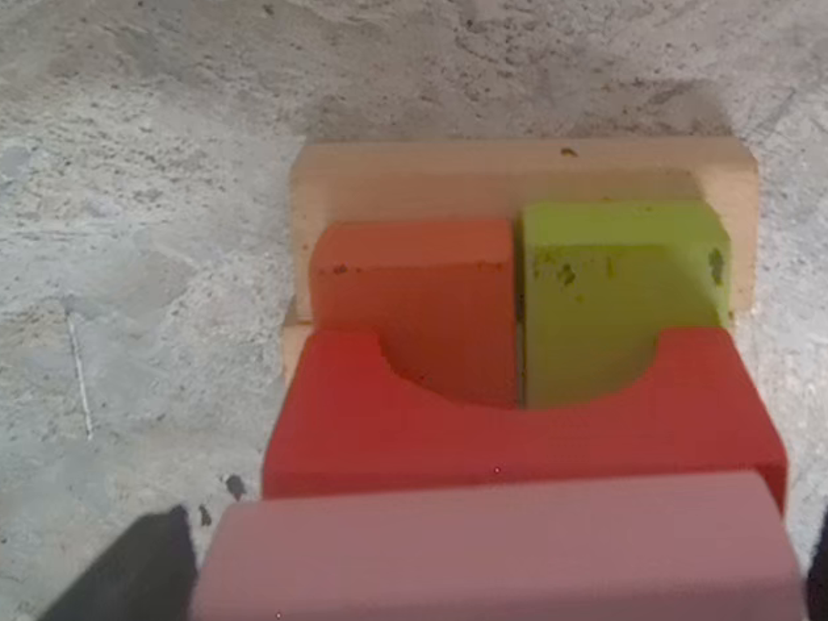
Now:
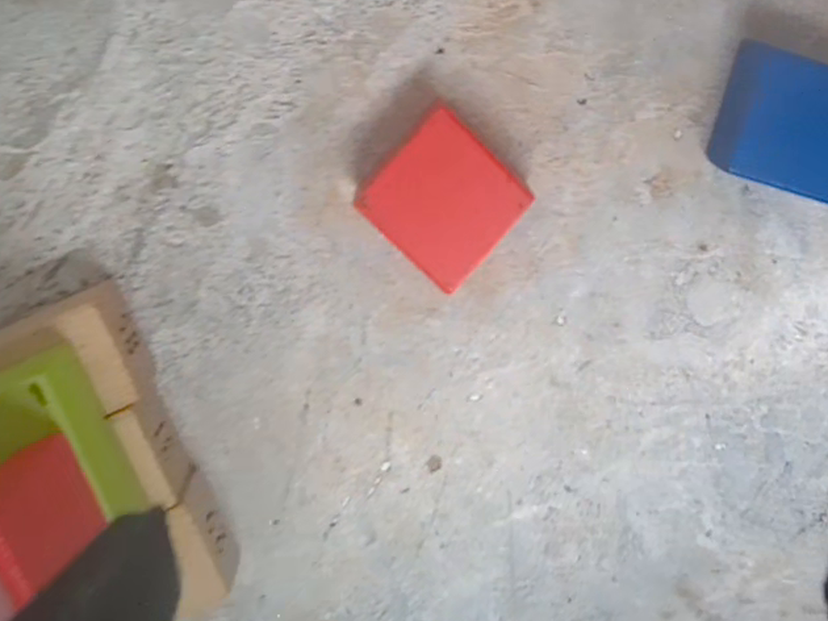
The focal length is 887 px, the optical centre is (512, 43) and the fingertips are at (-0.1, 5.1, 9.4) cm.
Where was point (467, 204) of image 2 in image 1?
out of view
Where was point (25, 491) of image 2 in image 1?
[732, 409]
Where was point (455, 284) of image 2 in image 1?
out of view
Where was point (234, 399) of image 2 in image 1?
[794, 346]
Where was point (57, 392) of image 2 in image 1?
[725, 272]
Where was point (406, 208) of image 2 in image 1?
out of view
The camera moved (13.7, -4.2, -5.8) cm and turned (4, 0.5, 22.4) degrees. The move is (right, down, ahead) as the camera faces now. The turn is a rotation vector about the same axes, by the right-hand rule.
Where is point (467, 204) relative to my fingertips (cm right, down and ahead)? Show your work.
In image 1: out of view, so can't triangulate
Estimated depth ≈ 20.1 cm
Right of the camera ≈ -1.0 cm
Down from the camera ≈ 3.4 cm
From the fingertips = (right, down, depth) − fingertips = (-1.0, 3.4, 20.1) − (-0.1, 5.1, 9.4) = (-0.9, -1.7, 10.7) cm
Is that point where the fingertips would close? no
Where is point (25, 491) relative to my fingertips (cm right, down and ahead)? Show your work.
In image 1: (732, 409)
Lens distortion: small
Corrected for the turn = (732, 409) rotated by (-4, -0.5, -22.4) degrees = (868, 366)
Shift in x = 868 − 25 = 843 px
Pixels from centre = 868 − 512 = 356 px
Depth = (focal length × move right − pixels from centre × move ahead) ÷ shift = (887 × 13.7 − 356 × (-5.8)) ÷ 843 = (12151.9 − (-2064.8)) ÷ 843 = 14216.7 ÷ 843 = 16.9 cm
Right of the camera ≈ -9.2 cm
Down from the camera ≈ 8.0 cm
From the fingertips = (right, down, depth) − fingertips = (-9.2, 8.0, 16.9) − (-0.1, 5.1, 9.4) = (-9.1, 2.9, 7.5) cm
Is that point where the fingertips would close? no
